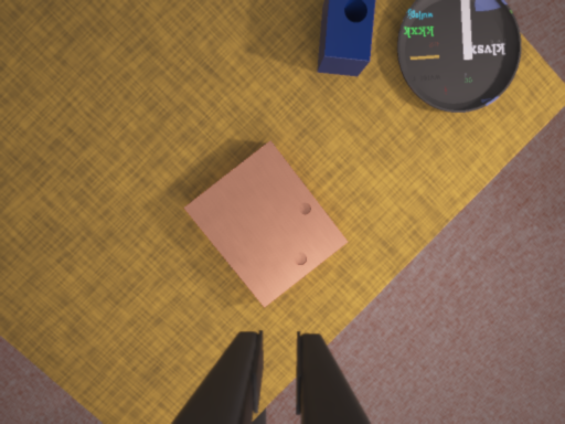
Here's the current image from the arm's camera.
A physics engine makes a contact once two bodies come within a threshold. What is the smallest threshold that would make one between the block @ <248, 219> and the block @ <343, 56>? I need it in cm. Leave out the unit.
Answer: 9
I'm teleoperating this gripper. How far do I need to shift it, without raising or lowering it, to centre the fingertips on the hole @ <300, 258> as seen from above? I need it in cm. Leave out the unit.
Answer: 4
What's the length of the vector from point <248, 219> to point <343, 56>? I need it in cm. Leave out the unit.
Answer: 19
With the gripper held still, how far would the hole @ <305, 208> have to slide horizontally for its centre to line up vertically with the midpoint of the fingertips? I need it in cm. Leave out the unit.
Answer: 5
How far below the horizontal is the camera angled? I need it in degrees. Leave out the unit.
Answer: 85
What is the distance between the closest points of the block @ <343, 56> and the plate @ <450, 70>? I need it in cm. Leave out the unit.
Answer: 4
